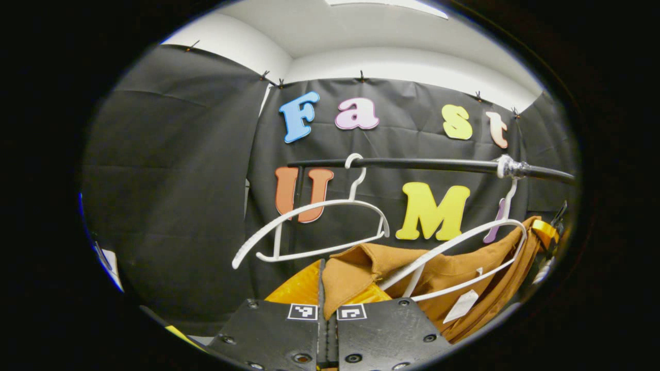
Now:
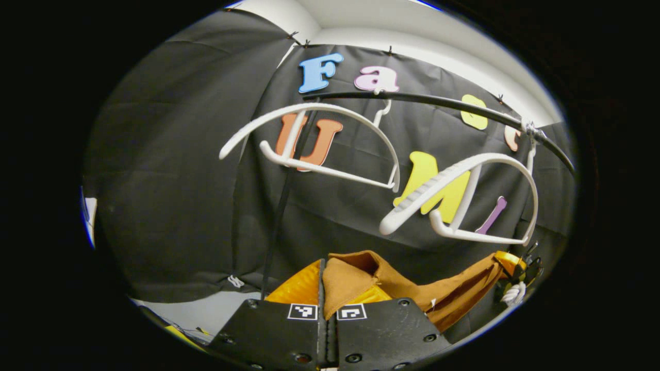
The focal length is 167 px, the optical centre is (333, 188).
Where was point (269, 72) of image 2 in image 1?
[252, 123]
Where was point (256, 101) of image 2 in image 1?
[246, 156]
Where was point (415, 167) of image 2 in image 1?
[410, 199]
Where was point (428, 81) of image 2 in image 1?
[405, 101]
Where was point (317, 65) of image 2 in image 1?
[296, 109]
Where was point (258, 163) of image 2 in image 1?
[261, 216]
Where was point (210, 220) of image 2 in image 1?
[228, 272]
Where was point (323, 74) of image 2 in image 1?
[303, 119]
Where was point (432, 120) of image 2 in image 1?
[417, 144]
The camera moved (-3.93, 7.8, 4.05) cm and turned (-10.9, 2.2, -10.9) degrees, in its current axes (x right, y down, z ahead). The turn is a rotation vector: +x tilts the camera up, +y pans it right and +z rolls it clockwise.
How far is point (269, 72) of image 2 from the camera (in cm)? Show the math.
In image 1: (252, 123)
Lens distortion: too large to triangulate
Depth by eye ~ 60.4 cm
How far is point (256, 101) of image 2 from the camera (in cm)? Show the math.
In image 1: (246, 156)
Lens distortion: too large to triangulate
Depth by eye ~ 64.0 cm
